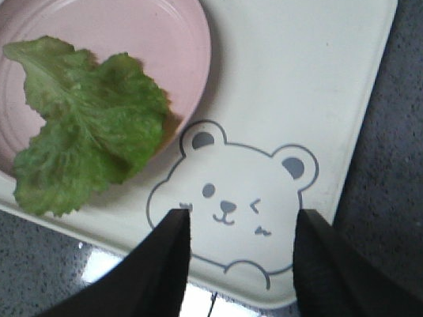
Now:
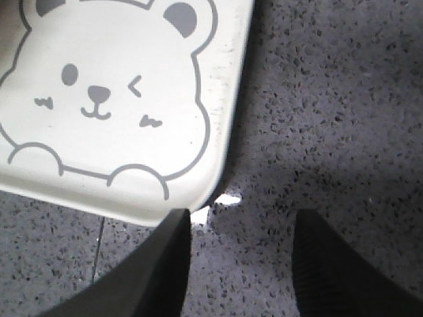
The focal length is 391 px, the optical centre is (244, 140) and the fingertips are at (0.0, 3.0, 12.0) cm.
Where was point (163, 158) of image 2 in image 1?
[268, 259]
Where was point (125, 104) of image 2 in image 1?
[246, 217]
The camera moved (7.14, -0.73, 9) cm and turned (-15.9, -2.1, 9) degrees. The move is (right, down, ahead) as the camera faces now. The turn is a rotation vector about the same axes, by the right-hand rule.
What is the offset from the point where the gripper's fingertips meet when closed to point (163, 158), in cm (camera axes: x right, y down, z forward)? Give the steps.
Match in image 1: (268, 259)
Lens distortion: small
With the camera's turn undone = (268, 259) rotated by (15.9, 2.1, -9) degrees = (290, 142)
Parallax in x = 290 - 163 = 127 px
Pixels from centre = 290 - 244 = 46 px
Depth = (focal length * move right - pixels from centre * move ahead) / parallax = (391 * 7.14 - 46 * 9) / 127 = (2791.74 - 414) / 127 = 2377.74 / 127 = 18.7 cm
Right of the camera = (x - centre x) * depth / focal length = (163 - 244) * 18.7 / 391 = -3.9 cm
Down from the camera = (y - centre y) * depth / focal length = (158 - 140) * 18.7 / 391 = 0.9 cm
Offset = (right, down, depth) - fingertips = (-3.9, 0.9, 18.7) - (0.0, 3.0, 12.0) = (-3.9, -2.1, 6.7) cm
Between the fingers? no
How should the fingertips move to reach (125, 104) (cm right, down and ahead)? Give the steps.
Match in image 1: (246, 217)
Lens distortion: small
With the camera's turn undone = (246, 217) rotated by (15.9, 2.1, -9) degrees = (264, 106)
Parallax in x = 264 - 125 = 139 px
Pixels from centre = 264 - 244 = 20 px
Depth = (focal length * move right - pixels from centre * move ahead) / parallax = (391 * 7.14 - 20 * 9) / 139 = (2791.74 - 180) / 139 = 2611.74 / 139 = 18.8 cm
Right of the camera = (x - centre x) * depth / focal length = (125 - 244) * 18.8 / 391 = -5.7 cm
Down from the camera = (y - centre y) * depth / focal length = (104 - 140) * 18.8 / 391 = -1.7 cm
Offset = (right, down, depth) - fingertips = (-5.7, -1.7, 18.8) - (0.0, 3.0, 12.0) = (-5.7, -4.7, 6.8) cm
Between the fingers? no
